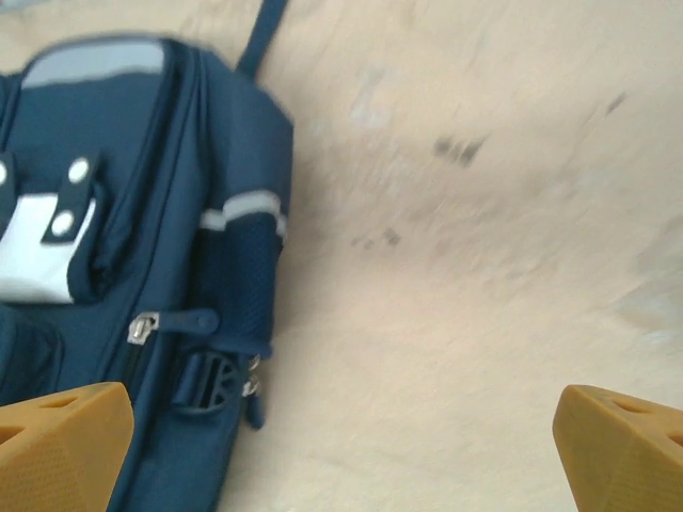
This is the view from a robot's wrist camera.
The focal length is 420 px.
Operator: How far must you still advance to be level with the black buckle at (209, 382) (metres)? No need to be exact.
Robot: about 0.09 metres
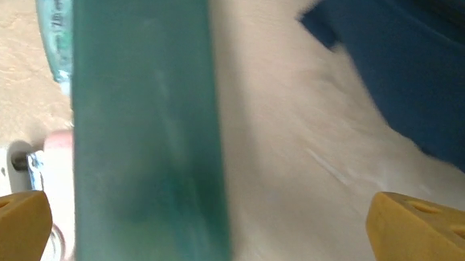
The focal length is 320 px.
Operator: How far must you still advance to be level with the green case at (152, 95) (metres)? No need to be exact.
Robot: about 0.06 metres
